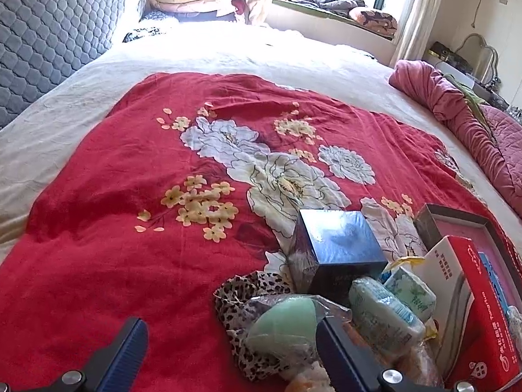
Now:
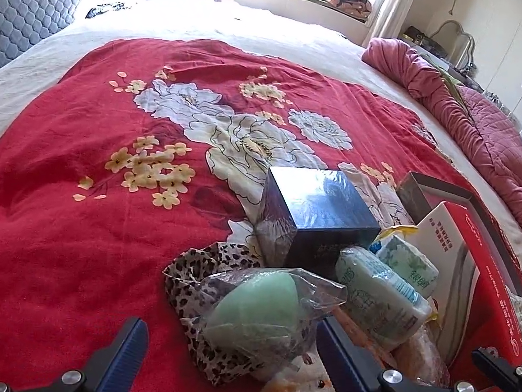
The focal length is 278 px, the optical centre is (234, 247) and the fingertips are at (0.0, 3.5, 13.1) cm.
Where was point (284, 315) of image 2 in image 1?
[305, 329]
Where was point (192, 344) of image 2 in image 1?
[235, 349]
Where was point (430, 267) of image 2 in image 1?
[429, 294]
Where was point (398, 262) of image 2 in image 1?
[402, 289]
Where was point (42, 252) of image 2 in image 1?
[113, 275]
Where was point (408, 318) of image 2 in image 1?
[404, 335]
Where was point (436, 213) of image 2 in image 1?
[440, 246]
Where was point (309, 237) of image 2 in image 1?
[328, 270]
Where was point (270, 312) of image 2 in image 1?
[295, 327]
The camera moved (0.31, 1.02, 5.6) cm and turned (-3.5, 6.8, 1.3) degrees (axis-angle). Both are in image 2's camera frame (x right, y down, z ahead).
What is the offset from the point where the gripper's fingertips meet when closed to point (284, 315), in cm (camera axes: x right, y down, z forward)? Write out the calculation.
Same point in image 1: (305, 329)
Lens distortion: too large to triangulate
Depth ≈ 13.9 cm
Right of the camera = (x - centre x) × depth / focal length = (284 - 234) × 13.9 / 278 = 2.5 cm
Down from the camera = (y - centre y) × depth / focal length = (315 - 247) × 13.9 / 278 = 3.4 cm
Offset = (right, down, depth) - fingertips = (2.5, 3.4, 13.9) - (0.0, 3.5, 13.1) = (2.5, -0.1, 0.8) cm
Would the fingertips close on that exact spot? maybe
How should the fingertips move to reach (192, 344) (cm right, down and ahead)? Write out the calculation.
Same point in image 1: (235, 349)
Lens distortion: too large to triangulate
Depth ≈ 16.7 cm
Right of the camera ≈ -2.7 cm
Down from the camera ≈ 6.1 cm
Offset = (right, down, depth) - fingertips = (-2.7, 6.1, 16.7) - (0.0, 3.5, 13.1) = (-2.7, 2.6, 3.6) cm
Would the fingertips close on that exact spot? no
